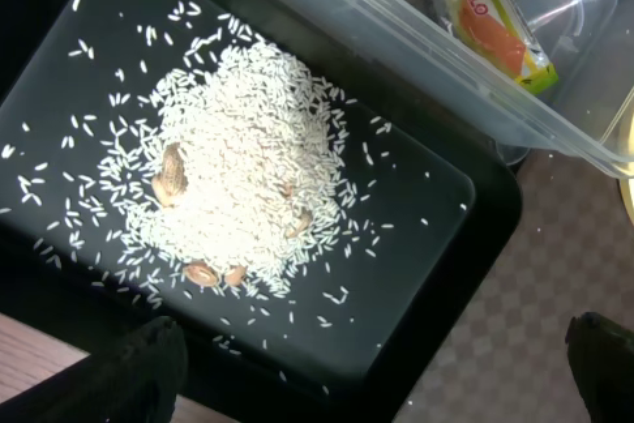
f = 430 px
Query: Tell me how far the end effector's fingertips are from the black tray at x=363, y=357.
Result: around 7.3 inches
